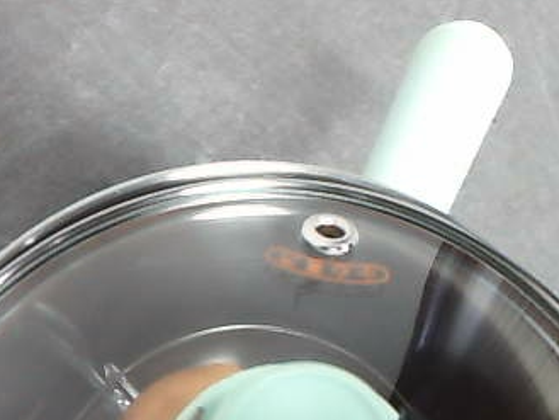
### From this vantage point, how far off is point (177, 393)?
Approximately 19.0 centimetres

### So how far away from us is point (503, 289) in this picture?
Approximately 18.0 centimetres

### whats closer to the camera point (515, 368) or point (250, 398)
Point (250, 398)

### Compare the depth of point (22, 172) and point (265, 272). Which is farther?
Point (22, 172)

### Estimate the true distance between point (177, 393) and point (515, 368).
Approximately 8.2 centimetres

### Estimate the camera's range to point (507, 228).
Approximately 34.7 centimetres

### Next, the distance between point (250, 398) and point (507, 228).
Approximately 25.5 centimetres

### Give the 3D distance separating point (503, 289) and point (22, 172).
Approximately 22.3 centimetres

